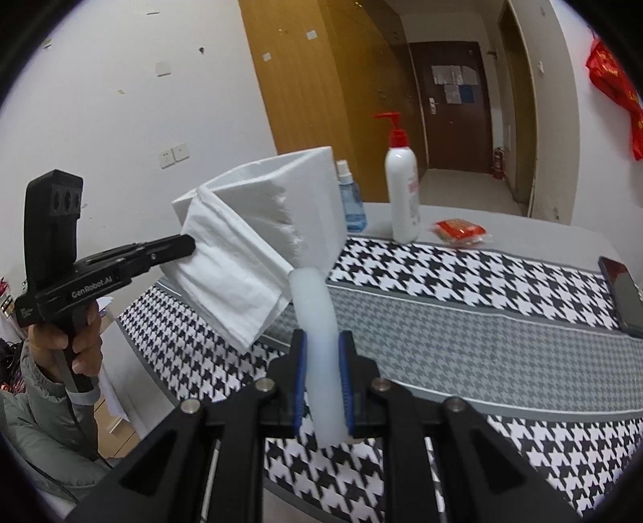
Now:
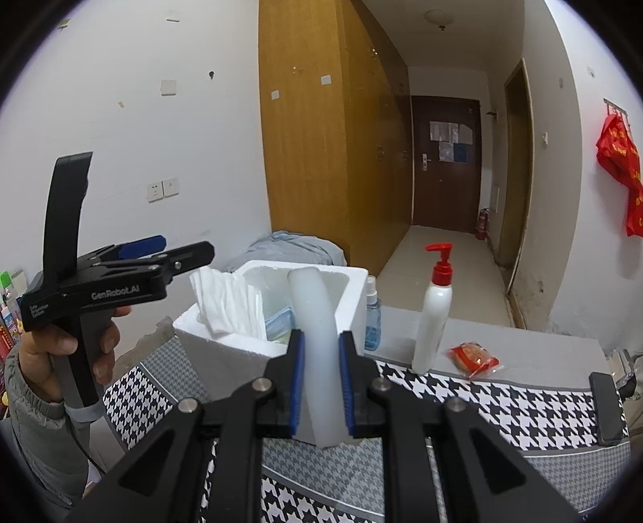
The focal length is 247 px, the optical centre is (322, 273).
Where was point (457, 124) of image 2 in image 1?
[460, 66]
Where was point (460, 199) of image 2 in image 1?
[473, 140]
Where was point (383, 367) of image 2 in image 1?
[367, 242]
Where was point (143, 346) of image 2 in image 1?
hidden
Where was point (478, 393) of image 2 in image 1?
[465, 258]
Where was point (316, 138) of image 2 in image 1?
[312, 88]
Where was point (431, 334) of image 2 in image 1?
[399, 194]
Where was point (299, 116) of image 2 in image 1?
[293, 71]
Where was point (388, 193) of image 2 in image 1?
hidden
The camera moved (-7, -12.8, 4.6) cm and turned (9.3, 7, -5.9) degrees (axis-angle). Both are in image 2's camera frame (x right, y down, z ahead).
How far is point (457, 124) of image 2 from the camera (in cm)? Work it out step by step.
Same point in image 1: (460, 66)
Lens distortion: too large to triangulate
Depth by eye ≈ 262.2 cm
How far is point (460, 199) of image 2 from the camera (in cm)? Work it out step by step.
Same point in image 1: (473, 140)
Lens distortion: too large to triangulate
Depth by eye ≈ 310.7 cm
